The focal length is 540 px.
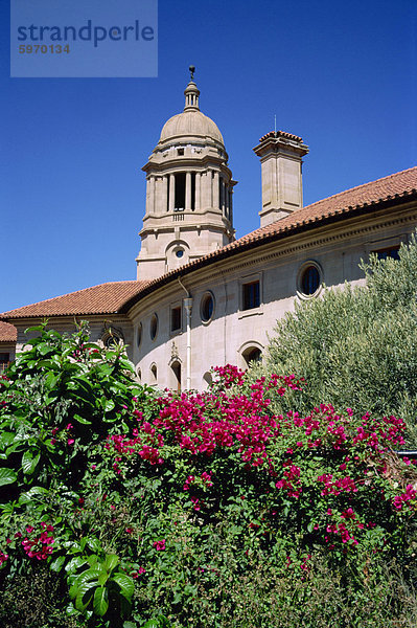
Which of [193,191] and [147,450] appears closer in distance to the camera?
[147,450]

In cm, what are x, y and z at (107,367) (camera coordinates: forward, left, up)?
(707, 132, -70)

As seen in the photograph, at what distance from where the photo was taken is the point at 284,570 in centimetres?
570

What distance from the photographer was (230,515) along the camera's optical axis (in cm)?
588

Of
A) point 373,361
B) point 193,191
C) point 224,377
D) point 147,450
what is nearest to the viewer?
point 147,450

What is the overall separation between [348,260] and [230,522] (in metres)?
11.9

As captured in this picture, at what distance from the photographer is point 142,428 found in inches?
249

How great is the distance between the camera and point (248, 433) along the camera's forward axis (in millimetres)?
6004

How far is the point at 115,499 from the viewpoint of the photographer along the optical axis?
596 centimetres

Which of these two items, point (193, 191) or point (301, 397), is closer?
point (301, 397)

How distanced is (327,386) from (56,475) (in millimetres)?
7240

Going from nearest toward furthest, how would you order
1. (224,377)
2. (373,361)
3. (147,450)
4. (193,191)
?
1. (147,450)
2. (224,377)
3. (373,361)
4. (193,191)

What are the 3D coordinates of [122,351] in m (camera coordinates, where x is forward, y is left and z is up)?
(7.61, 1.20, -0.52)

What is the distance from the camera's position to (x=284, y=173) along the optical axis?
2577cm

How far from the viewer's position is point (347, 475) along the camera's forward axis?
620 cm

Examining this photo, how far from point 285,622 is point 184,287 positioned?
1859cm

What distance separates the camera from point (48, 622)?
5.59m

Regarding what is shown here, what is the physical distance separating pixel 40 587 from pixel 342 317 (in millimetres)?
9415

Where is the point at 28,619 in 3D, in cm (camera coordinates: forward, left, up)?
(548, 182, -308)

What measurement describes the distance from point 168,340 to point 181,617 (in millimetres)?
20007

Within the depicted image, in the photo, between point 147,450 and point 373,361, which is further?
point 373,361

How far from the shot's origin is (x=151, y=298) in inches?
1083

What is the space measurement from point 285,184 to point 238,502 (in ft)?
70.7
